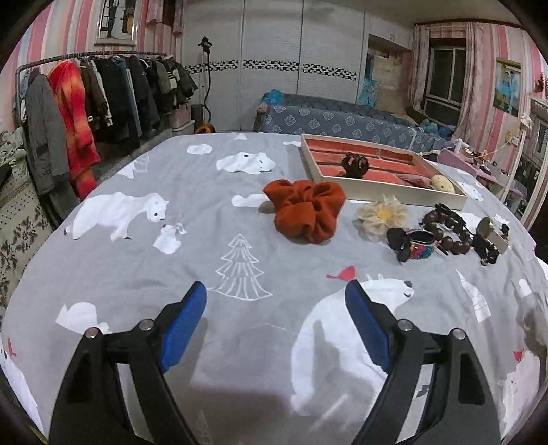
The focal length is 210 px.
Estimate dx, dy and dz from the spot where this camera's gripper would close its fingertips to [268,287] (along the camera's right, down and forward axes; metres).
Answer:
(-0.005, 0.019, 0.046)

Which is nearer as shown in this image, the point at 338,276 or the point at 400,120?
the point at 338,276

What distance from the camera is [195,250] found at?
204 millimetres

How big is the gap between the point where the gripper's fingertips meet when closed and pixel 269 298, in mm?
45

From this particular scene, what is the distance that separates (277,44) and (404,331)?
3682 mm

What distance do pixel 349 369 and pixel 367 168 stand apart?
31.6 cm

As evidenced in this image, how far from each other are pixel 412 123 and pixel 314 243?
3429mm

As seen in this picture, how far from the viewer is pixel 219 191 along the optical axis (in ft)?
0.975

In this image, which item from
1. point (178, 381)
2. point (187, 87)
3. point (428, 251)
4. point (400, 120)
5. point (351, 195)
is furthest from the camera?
point (400, 120)

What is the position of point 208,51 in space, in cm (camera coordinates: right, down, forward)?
(-90.9, -238.0, 205.5)

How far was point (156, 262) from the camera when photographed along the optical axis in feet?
0.607

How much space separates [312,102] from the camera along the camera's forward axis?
2689mm

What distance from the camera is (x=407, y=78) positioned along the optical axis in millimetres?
2536

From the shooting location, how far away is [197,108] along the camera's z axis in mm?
2668

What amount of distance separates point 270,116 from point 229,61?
2259 mm

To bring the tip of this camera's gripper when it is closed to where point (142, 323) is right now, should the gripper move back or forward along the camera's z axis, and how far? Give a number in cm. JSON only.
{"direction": "back", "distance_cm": 6.3}

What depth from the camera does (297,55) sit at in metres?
2.512

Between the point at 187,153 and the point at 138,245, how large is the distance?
0.278 meters

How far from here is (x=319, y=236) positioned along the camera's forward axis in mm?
216

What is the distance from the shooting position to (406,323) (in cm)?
6.7

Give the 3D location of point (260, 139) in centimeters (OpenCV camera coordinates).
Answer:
(-3.5, -22.0, 51.0)

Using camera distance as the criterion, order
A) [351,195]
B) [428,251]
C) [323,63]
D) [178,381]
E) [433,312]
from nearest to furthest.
[178,381] < [433,312] < [428,251] < [351,195] < [323,63]

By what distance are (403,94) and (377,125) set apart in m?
2.578

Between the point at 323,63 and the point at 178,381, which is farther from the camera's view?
the point at 323,63

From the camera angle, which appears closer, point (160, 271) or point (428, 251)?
point (160, 271)

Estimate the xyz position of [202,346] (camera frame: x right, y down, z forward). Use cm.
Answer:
(-5.2, 8.8, 12.8)

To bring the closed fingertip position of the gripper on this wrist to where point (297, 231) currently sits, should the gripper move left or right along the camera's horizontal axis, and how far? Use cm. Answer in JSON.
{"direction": "right", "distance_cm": 2.5}
